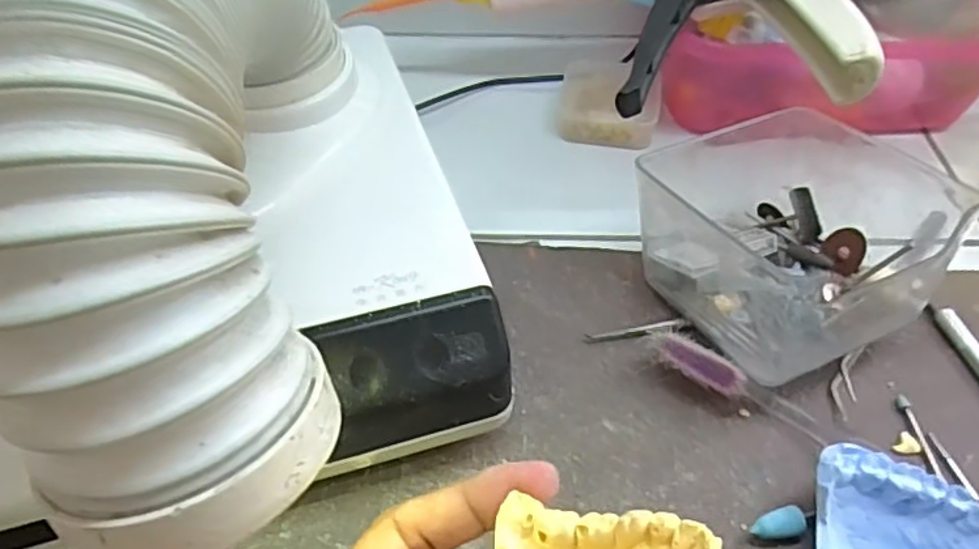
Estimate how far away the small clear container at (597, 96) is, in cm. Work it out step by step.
Opposite edges: (555, 108), (660, 108)
Actual size ≈ 5.9 cm
Apparent size = 660 − 555 = 105 px
Focal length ≈ 730 px
Depth = focal length × actual size ÷ apparent size = 730 × 5.9 ÷ 105 = 41.0 cm
